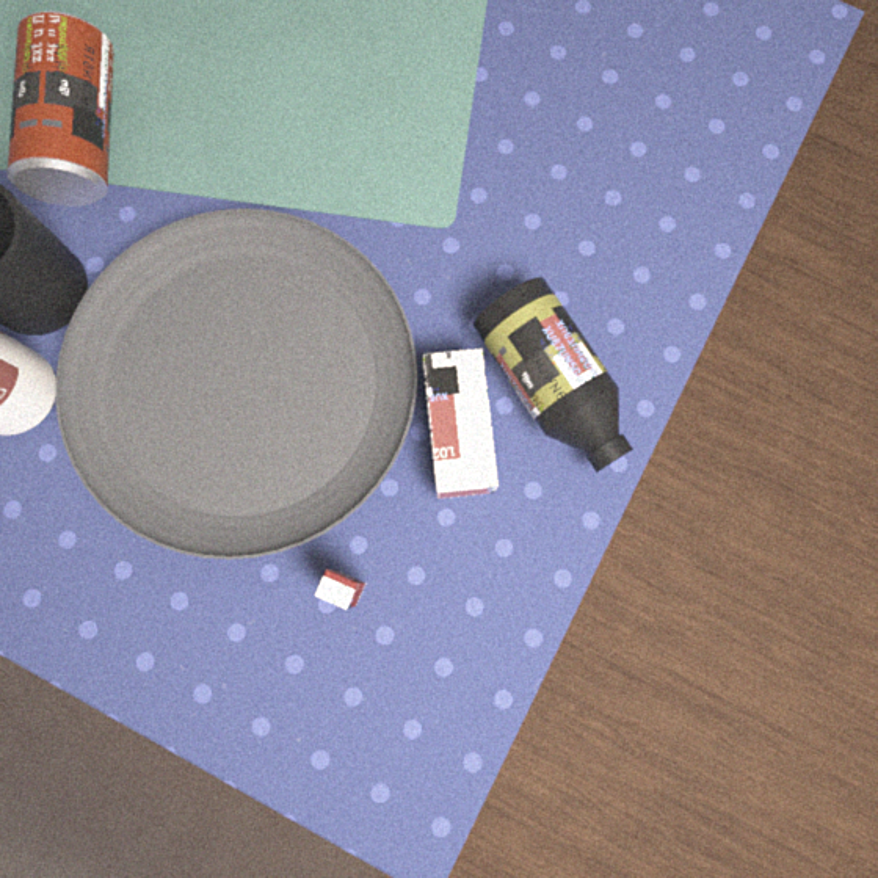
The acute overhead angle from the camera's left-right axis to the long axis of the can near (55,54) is 88 degrees.
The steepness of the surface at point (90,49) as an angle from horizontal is 55 degrees.
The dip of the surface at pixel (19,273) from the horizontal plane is 89 degrees.
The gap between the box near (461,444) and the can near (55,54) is 26.8 cm.
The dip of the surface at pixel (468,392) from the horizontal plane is 0 degrees.
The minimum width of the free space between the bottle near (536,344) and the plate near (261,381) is 4.4 cm.
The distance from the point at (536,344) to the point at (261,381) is 20.4 cm.
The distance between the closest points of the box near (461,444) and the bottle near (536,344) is 0.7 cm.
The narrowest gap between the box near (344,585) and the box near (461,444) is 7.8 cm.
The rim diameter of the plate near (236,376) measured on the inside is 25.4 cm.
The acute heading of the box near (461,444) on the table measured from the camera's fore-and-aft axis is 7 degrees.
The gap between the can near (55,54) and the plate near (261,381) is 4.5 cm.
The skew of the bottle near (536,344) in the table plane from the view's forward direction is 33 degrees.
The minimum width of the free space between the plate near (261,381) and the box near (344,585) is 2.6 cm.
